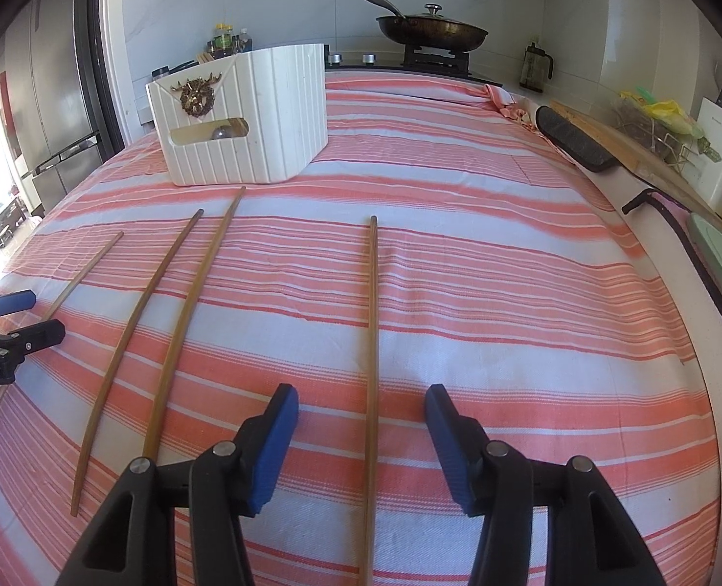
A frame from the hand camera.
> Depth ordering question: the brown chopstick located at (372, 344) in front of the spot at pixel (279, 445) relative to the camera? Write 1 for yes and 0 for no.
0
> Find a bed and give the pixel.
Not in view
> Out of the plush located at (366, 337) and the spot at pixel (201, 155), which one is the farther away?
Plush not found
